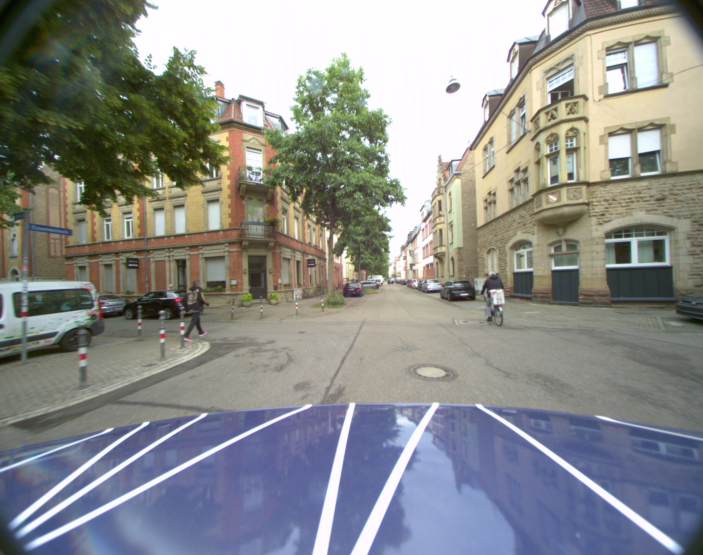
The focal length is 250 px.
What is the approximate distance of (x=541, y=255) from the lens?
1215cm

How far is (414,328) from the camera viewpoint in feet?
27.2

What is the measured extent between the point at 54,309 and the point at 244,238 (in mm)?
9811

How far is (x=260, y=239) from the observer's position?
15.6 meters

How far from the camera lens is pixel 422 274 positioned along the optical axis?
180 ft

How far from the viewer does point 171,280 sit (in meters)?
17.3

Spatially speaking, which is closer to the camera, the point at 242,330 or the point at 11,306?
the point at 11,306

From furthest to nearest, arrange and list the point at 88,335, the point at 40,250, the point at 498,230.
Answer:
the point at 40,250
the point at 498,230
the point at 88,335

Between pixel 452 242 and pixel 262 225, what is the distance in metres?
20.6

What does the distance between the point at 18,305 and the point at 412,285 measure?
36835 millimetres

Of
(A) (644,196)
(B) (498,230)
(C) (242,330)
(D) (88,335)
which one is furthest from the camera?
(B) (498,230)

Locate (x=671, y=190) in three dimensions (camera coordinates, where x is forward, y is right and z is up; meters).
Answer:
(9.85, 12.71, 3.58)

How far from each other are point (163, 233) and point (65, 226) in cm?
1698

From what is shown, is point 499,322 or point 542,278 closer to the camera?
point 499,322

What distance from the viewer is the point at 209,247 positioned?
53.8 feet

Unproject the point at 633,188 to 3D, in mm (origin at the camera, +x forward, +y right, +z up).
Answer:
(10168, 11559, 3768)

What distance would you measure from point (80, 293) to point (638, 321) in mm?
16997

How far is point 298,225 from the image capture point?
2198 cm

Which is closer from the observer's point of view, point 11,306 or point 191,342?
point 11,306

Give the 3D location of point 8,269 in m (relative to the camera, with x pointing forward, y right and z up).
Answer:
(23.22, -32.42, 0.99)

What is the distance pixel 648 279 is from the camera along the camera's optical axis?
1020cm

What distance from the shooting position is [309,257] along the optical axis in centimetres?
2398

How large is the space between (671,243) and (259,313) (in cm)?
1872
